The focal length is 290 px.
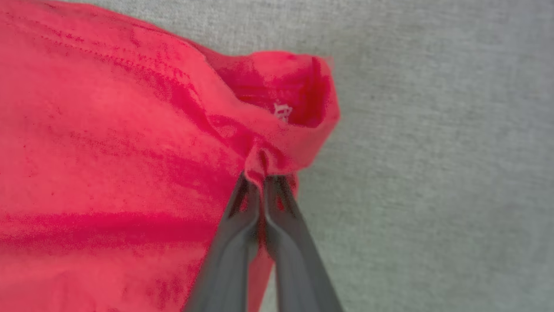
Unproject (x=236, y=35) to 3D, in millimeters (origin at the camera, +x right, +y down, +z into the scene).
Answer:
(-18, -52, 123)

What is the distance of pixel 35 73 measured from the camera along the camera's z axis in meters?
0.118

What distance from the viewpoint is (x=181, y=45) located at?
4.62 inches

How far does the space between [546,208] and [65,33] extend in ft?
0.740

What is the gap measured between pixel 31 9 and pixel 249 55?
101mm

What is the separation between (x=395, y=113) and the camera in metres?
0.124

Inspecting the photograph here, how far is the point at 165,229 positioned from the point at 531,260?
0.161 meters

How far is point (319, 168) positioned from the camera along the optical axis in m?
0.124

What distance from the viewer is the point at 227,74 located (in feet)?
0.386

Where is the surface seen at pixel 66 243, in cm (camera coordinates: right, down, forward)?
(-9.2, 3.8, 11.6)

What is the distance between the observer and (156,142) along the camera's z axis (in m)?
0.119

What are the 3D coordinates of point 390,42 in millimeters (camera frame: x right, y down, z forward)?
(48, -48, 124)

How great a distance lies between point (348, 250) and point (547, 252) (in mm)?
89

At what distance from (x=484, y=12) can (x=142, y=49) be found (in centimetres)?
14.9

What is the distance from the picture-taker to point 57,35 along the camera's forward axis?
4.67 inches

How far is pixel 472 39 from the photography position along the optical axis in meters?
0.126

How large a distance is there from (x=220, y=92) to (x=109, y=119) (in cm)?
5.3

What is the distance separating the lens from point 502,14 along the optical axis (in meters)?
0.126
